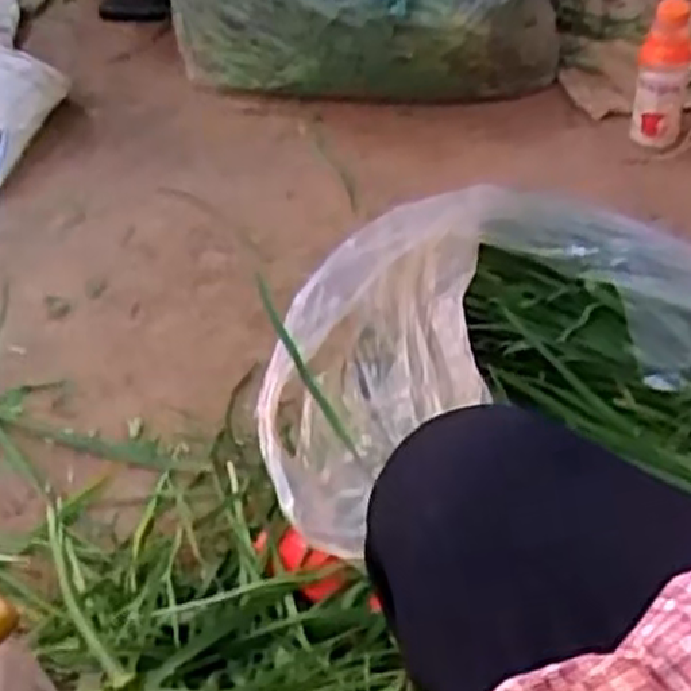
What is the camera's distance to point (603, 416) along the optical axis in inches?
34.64

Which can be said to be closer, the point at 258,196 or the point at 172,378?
the point at 172,378

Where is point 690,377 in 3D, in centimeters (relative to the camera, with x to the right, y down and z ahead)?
(28.8, 2.6, 85.8)

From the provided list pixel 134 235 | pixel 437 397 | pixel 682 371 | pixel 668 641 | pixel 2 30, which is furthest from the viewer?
pixel 2 30

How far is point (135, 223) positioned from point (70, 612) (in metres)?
0.546

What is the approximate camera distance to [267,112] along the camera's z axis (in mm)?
1397

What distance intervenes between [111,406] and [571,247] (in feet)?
1.621

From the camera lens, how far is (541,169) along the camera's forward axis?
4.411ft

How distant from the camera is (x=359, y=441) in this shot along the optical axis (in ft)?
2.715

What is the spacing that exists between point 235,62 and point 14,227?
373 millimetres

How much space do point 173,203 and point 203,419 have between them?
1.204 ft

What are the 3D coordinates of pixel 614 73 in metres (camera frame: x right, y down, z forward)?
(0.373, -0.378, 1.415)

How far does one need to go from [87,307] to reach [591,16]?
2.839ft

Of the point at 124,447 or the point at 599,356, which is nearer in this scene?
the point at 599,356

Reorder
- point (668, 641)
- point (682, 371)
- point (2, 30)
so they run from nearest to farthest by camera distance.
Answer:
point (668, 641) → point (682, 371) → point (2, 30)

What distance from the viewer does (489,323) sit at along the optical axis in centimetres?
89.1

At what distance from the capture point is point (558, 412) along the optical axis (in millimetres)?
870

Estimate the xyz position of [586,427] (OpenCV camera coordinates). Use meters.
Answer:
(0.203, 0.069, 0.872)

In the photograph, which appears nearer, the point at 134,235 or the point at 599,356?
the point at 599,356

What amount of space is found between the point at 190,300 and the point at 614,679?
0.932 m

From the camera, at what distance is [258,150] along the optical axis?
4.474 ft

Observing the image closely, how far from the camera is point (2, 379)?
3.620 ft

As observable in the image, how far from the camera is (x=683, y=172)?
4.281 feet
